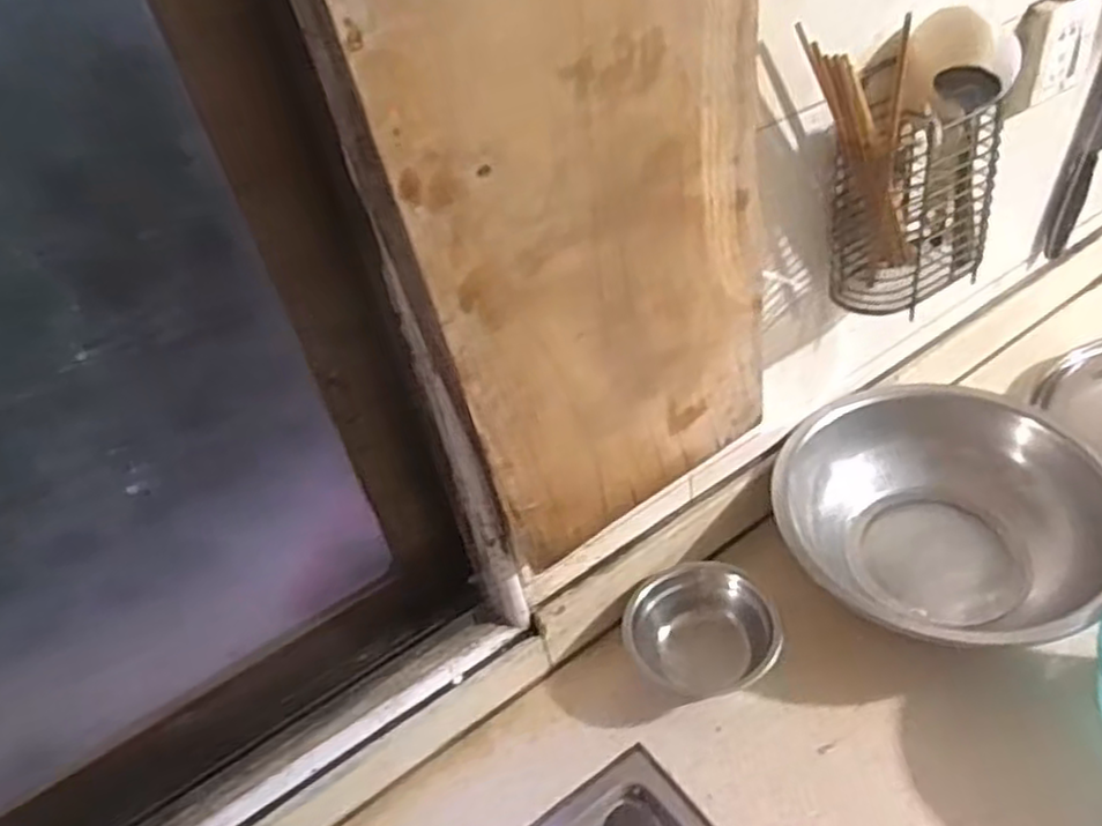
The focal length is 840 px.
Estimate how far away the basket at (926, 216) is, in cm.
69.5
